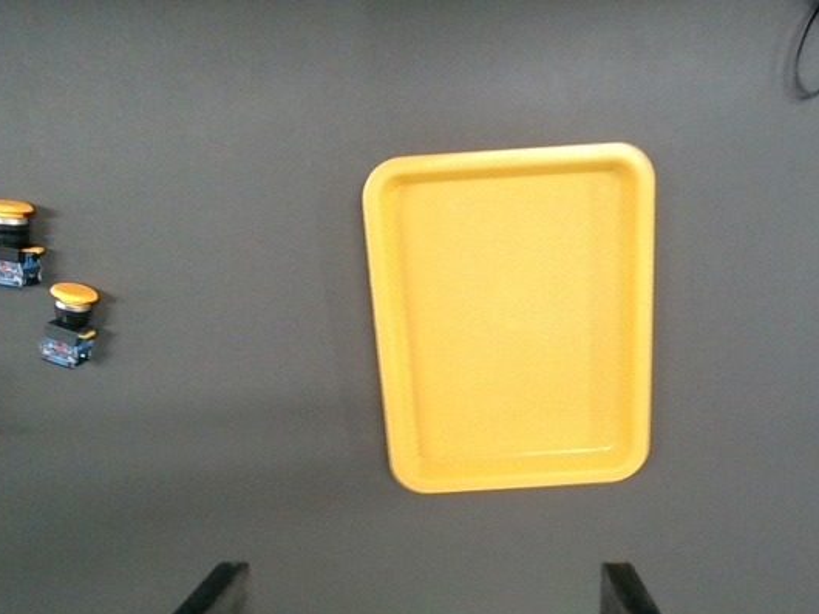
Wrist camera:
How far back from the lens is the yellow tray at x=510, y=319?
60.3 centimetres or so.

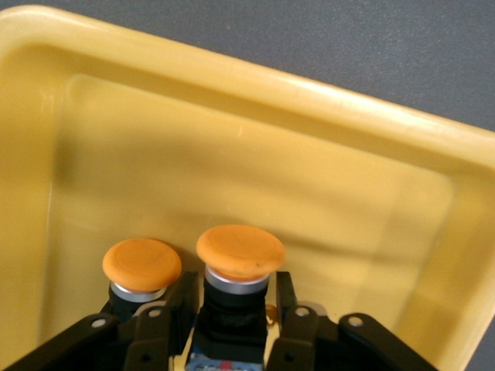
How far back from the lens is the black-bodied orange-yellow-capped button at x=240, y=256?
12.1 centimetres or so.

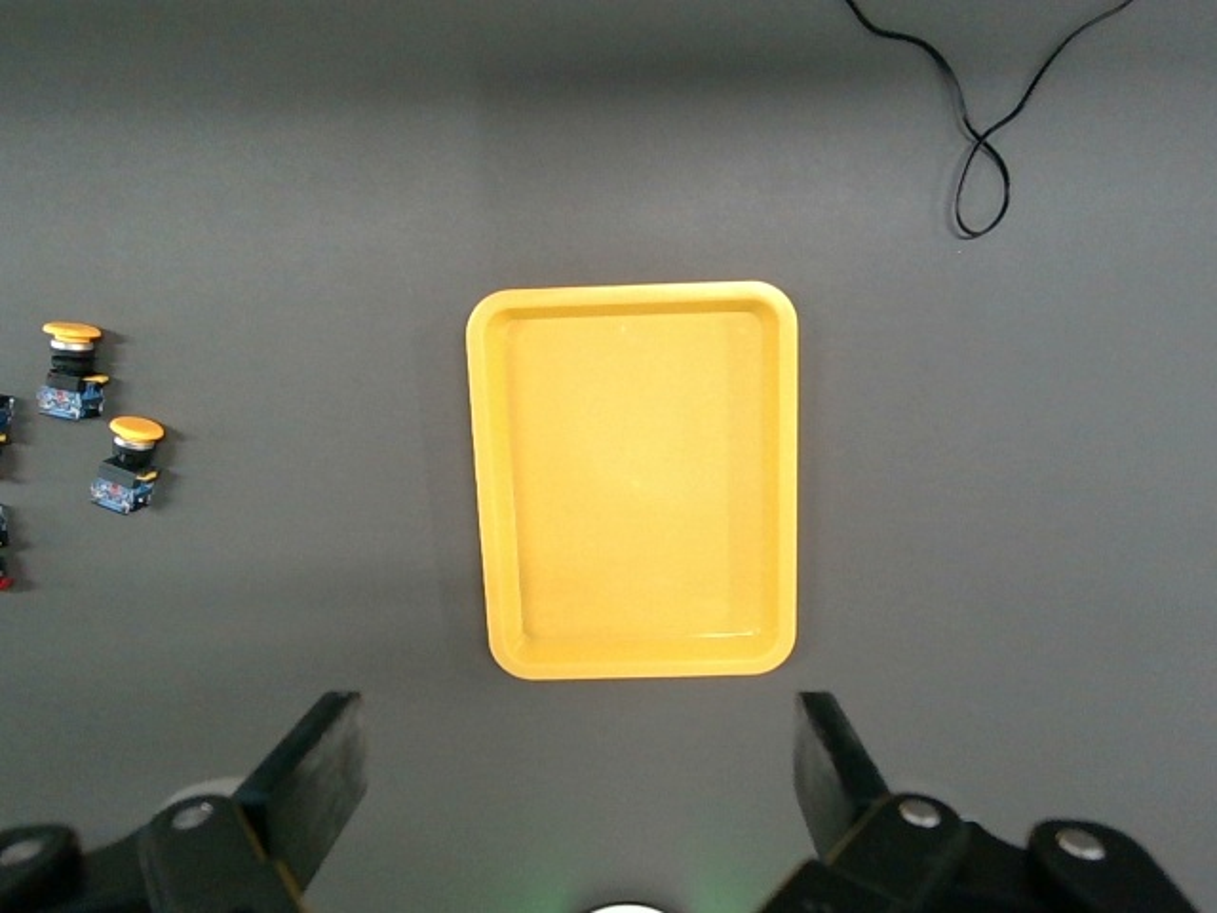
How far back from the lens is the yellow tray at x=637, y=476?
63.6 centimetres or so.

